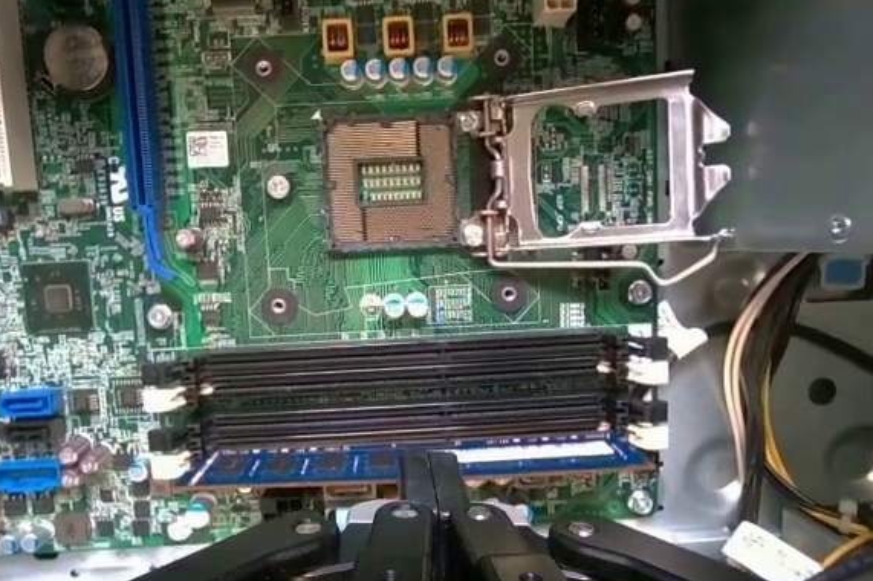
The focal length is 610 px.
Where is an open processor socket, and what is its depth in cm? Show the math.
Position in the image: (393, 179)
Endpoints: (388, 121), (392, 248)
Apparent span = √((392 - 388)² + (248 - 121)²) = 127 px
True span ≈ 4.0 cm
Distance from the camera = focal length · true span / apparent span = 610 · 4.0 / 127 = 19.2 cm
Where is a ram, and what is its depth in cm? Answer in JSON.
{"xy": [292, 470], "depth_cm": 18.5}
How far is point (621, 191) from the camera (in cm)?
19.5
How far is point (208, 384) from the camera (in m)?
0.194
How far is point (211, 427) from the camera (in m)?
0.195
